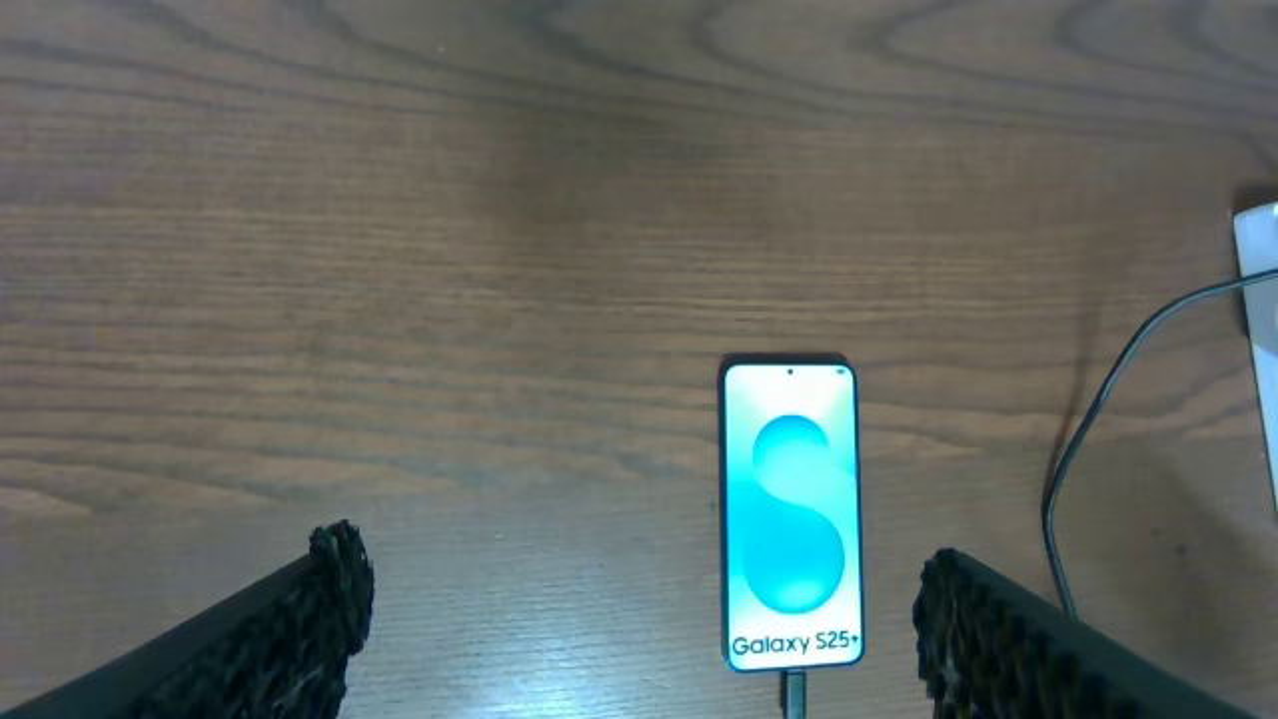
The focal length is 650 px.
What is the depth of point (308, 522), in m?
0.304
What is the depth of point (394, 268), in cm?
32.2
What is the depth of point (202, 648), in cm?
6.4
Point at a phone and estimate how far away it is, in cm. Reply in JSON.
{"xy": [787, 392], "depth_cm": 34.2}
